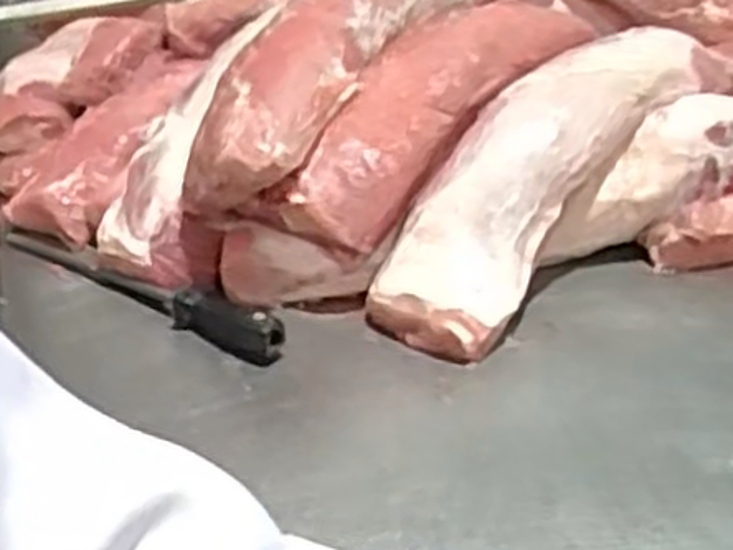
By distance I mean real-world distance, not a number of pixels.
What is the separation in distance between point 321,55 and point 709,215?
402mm

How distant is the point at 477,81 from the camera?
1.06m

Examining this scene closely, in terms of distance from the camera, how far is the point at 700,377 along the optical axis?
0.90m

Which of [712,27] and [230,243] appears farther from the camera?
[712,27]

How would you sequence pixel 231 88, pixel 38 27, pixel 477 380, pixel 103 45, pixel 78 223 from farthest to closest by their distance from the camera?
pixel 38 27 > pixel 103 45 > pixel 78 223 > pixel 231 88 > pixel 477 380

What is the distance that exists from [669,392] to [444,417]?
0.589ft

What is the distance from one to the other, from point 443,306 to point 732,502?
294 millimetres

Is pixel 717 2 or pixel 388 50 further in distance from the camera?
pixel 717 2

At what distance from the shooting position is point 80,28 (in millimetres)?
1642

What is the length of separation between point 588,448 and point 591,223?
11.77 inches

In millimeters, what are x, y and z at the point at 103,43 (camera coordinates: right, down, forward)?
(-364, -320, 1499)

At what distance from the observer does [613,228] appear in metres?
1.05

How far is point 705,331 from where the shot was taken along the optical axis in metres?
0.95

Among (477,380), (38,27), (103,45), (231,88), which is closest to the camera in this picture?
(477,380)

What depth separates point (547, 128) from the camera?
3.299 feet

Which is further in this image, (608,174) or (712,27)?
(712,27)

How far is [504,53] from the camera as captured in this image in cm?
112.5

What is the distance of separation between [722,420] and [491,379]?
0.609 ft

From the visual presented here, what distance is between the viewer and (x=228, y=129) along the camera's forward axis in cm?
97.5

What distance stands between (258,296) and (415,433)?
242 mm

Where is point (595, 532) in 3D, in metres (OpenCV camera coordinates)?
(0.151, 0.170, 0.730)

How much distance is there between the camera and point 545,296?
101.7 centimetres

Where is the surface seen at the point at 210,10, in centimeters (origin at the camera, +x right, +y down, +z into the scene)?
(-19.7, -33.4, 136.9)
